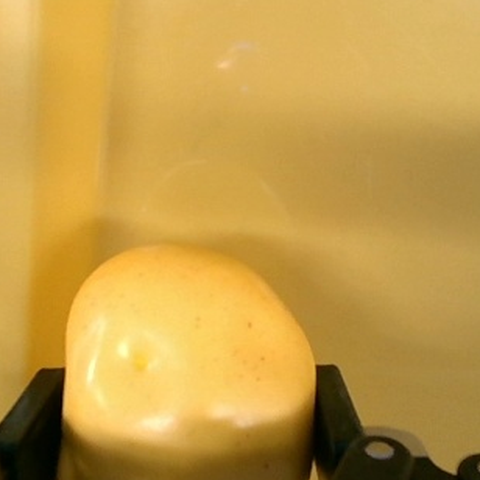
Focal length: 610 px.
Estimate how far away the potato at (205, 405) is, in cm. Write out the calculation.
True span ≈ 5.4 cm
Endpoints: (64, 398), (312, 412)
Apparent span = sqrt((312 - 64)^2 + (412 - 398)^2) = 248 px
Distance = focal length * true span / apparent span = 610 * 5.4 / 248 = 13.3 cm
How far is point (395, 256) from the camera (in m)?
0.177
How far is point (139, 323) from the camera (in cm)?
12.9
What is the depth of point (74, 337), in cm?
13.5
